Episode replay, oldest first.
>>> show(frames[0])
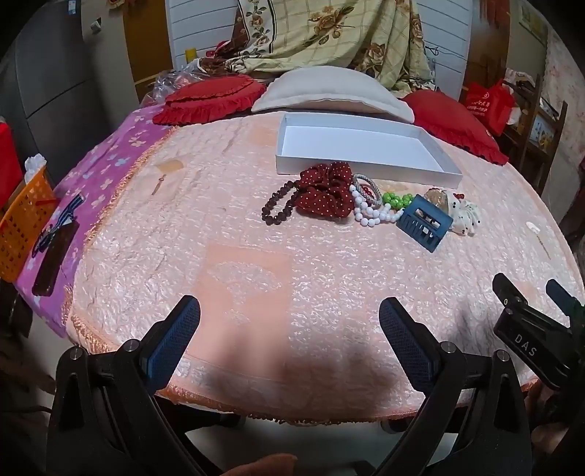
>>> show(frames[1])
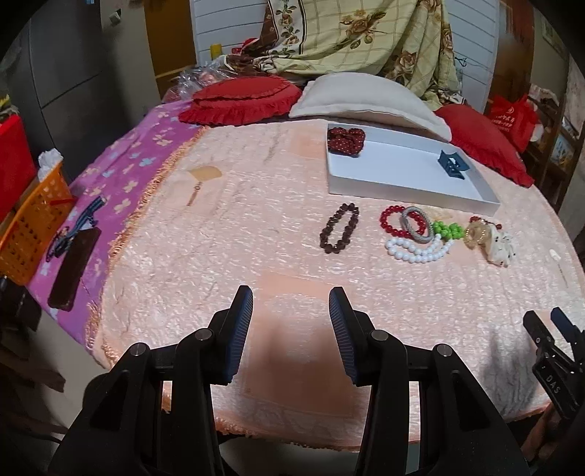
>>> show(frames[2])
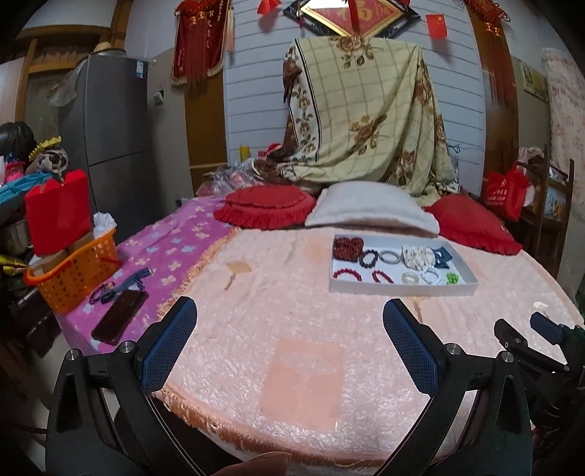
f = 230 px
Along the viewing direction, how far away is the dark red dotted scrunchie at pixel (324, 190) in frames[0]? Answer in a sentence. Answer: I'd estimate 0.269 meters.
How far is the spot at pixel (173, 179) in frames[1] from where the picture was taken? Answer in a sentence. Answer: It's 0.367 meters away.
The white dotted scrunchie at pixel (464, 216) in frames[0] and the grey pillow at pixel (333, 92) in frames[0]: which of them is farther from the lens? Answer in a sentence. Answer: My answer is the grey pillow.
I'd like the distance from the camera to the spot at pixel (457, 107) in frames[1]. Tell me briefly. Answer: Somewhere near 0.498 meters.
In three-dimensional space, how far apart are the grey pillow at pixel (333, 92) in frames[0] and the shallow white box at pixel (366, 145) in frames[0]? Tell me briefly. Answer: Estimated: 0.199 meters.
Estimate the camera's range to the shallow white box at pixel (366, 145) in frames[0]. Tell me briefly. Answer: Maybe 0.403 meters.
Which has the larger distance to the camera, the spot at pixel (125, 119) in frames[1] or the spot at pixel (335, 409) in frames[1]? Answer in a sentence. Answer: The spot at pixel (125, 119) in frames[1] is further.
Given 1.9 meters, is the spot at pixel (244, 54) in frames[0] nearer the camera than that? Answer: Yes
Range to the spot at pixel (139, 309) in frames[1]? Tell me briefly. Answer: Approximately 0.206 meters.
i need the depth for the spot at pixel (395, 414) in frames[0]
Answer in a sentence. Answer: Its depth is about 0.133 meters.
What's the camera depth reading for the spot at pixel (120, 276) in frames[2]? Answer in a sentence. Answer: The depth is 0.475 meters.
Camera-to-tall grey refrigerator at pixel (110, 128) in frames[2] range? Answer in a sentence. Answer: The tall grey refrigerator at pixel (110, 128) in frames[2] sits about 0.879 meters away.
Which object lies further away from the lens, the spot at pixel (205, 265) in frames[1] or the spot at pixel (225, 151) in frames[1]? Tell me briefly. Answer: the spot at pixel (225, 151) in frames[1]
